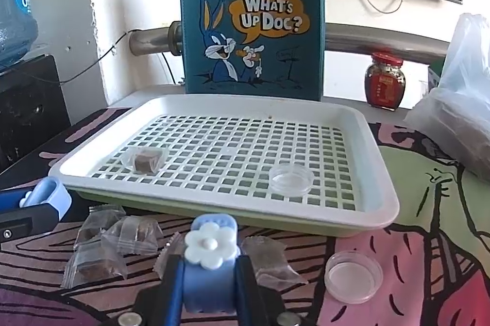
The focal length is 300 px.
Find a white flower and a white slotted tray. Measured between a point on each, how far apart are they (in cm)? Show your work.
White flower: pixel (211, 244), depth ≈ 11.8 cm
White slotted tray: pixel (222, 141), depth ≈ 35.4 cm
Gap across the image ≈ 7.8 cm
Depth gap = 35.4 - 11.8 = 23.6 cm
Distance = sqrt(gap across the image^2 + depth gap^2) = sqrt(7.8^2 + 23.6^2) = 24.9 cm
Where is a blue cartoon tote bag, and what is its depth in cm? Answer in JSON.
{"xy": [251, 6], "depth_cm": 44.9}
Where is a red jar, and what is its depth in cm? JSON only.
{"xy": [383, 82], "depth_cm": 45.1}
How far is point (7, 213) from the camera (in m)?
0.14
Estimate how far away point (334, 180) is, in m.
0.27
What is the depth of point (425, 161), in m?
0.30
